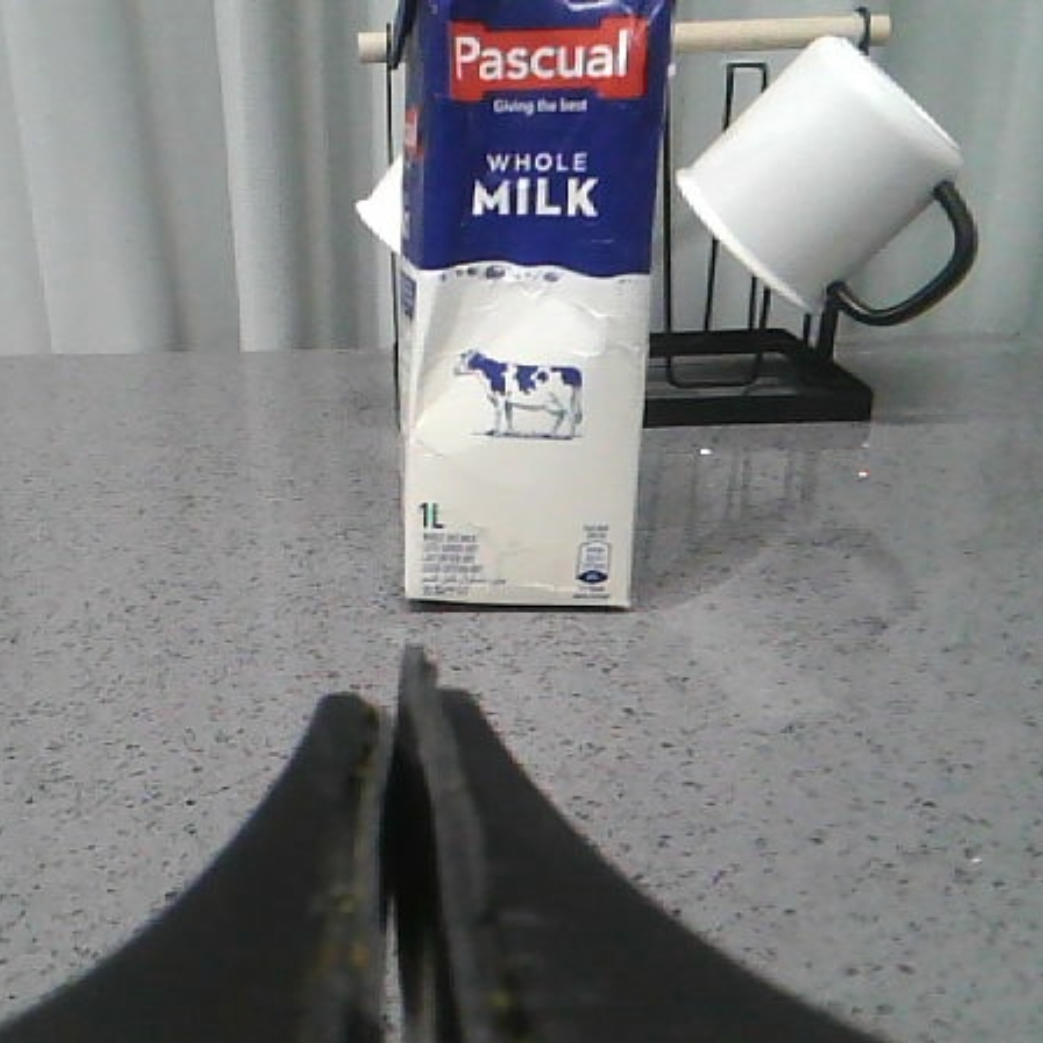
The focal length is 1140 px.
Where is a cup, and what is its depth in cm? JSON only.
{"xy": [834, 161], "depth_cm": 47.4}
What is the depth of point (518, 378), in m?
0.343
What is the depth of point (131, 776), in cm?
30.0
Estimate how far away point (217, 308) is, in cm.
72.3
